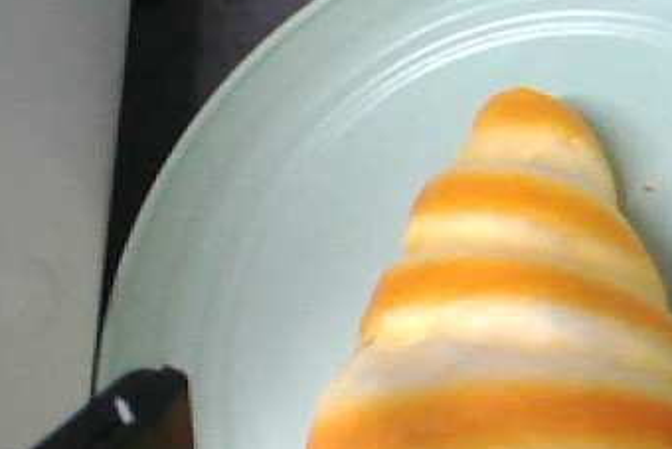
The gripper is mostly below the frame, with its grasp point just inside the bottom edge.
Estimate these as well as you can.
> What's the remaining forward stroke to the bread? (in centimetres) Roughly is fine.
roughly 3 cm
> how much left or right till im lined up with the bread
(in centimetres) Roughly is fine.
right by 1 cm
